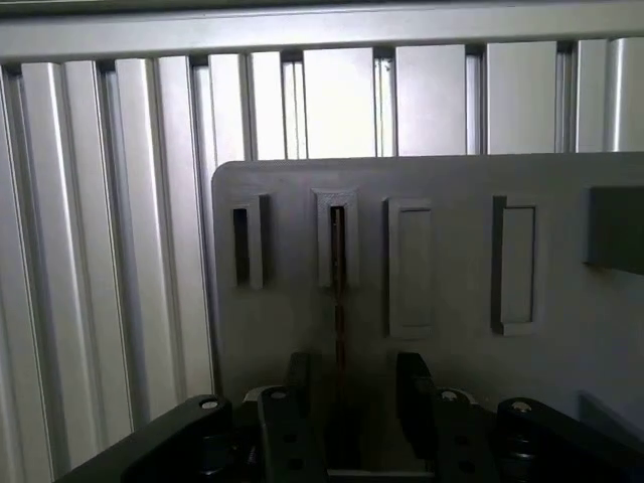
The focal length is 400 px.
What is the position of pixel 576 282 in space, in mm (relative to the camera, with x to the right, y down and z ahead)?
(110, 16, 171)

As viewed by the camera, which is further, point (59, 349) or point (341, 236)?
point (59, 349)

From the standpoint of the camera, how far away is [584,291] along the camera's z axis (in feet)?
0.564

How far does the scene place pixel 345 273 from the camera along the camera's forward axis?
15.5 cm

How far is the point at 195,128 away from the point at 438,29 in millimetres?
111

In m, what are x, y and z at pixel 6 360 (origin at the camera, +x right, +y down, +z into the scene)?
(-0.146, 0.053, 0.182)

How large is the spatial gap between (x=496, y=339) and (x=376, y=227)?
7.3 centimetres

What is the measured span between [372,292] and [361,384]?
0.139 feet

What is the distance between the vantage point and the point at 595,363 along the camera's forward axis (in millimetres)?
176

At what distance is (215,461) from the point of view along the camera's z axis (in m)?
0.099

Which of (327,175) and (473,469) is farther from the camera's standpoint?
(327,175)

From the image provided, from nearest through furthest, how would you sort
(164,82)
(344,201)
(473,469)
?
(473,469) < (344,201) < (164,82)

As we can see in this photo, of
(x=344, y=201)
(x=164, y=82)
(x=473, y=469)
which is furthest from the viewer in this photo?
(x=164, y=82)

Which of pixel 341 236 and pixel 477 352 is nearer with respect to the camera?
pixel 341 236

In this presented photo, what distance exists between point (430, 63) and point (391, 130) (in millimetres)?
32

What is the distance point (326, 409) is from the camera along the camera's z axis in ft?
0.580

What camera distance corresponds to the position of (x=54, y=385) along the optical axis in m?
0.184

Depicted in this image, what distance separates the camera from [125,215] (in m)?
0.176

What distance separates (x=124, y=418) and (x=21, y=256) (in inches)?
3.43

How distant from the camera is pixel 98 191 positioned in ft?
0.568

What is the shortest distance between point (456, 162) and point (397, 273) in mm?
52

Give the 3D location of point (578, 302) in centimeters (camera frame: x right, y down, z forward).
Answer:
(11.2, 2.5, 17.2)

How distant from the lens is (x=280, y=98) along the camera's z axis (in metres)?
0.169
